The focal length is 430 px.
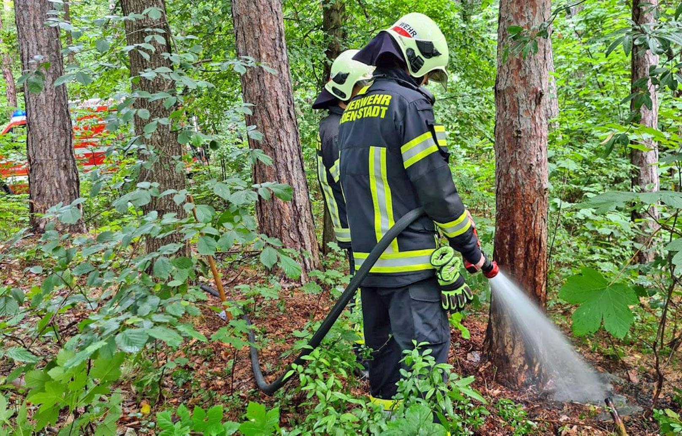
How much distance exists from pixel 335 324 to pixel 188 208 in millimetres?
1251

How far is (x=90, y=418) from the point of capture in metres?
2.18

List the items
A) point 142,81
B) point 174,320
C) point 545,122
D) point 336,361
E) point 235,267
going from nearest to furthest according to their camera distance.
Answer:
point 174,320, point 336,361, point 545,122, point 142,81, point 235,267

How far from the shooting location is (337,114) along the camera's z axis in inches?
148

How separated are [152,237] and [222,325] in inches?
81.5

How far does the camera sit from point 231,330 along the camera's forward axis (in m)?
2.88

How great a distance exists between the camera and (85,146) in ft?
24.7

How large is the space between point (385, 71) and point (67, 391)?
2443mm

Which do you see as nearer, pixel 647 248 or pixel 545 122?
pixel 545 122

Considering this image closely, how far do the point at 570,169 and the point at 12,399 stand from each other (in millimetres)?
5142

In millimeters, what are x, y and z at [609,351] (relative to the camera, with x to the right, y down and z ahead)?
(2284, 1136, 3623)

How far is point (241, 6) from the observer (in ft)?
14.3

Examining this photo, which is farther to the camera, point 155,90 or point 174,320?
point 155,90

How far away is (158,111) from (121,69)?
122 cm

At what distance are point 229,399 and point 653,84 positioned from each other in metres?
3.30

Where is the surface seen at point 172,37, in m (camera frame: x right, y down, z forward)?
(-1.19, -1.27, 3.01)

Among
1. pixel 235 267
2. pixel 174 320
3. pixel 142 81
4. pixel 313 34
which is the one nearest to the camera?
pixel 174 320

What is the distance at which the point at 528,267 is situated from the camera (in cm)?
328

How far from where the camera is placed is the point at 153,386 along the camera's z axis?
3.09 m

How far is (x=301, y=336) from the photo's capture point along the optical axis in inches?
102

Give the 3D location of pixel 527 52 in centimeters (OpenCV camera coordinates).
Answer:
(111, -98, 253)

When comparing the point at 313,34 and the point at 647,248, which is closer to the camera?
the point at 647,248

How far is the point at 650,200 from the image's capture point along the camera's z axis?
1904mm
